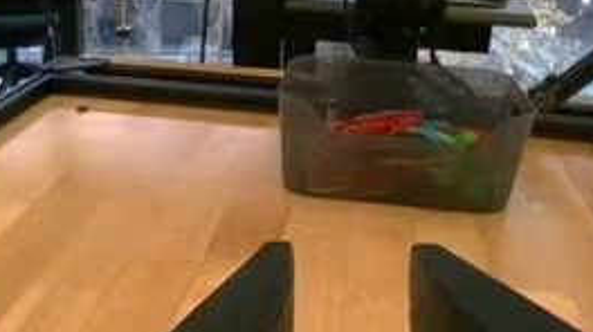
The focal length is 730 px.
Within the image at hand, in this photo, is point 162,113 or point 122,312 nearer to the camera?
point 122,312

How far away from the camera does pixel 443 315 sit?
0.295 feet

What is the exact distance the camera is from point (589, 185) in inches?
24.94

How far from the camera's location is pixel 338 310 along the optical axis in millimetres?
428

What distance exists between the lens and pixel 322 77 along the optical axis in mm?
574

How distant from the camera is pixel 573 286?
476mm

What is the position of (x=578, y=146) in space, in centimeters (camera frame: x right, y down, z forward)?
(27.6, -1.9, 72.5)

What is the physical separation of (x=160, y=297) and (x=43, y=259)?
87 millimetres

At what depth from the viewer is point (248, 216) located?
0.538 metres

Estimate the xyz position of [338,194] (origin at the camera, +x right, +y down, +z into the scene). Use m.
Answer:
(0.032, 0.022, 0.573)

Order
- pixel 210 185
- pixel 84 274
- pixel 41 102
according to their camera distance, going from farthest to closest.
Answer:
pixel 41 102 > pixel 210 185 > pixel 84 274

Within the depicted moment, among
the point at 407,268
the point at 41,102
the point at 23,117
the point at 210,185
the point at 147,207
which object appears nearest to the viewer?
the point at 407,268

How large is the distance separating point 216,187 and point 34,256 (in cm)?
16.5

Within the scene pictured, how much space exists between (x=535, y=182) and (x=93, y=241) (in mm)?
372

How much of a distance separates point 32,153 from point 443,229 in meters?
0.350

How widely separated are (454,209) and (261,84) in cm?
31.5

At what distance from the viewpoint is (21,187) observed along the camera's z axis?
55.5cm

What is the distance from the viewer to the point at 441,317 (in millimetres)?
91

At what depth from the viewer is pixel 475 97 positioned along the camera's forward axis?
57.3 centimetres

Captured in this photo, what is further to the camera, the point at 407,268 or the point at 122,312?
the point at 407,268

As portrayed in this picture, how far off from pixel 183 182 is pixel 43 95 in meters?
0.267

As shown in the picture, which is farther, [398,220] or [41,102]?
[41,102]

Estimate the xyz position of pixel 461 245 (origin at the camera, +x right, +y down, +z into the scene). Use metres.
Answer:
(0.115, 0.055, 0.515)
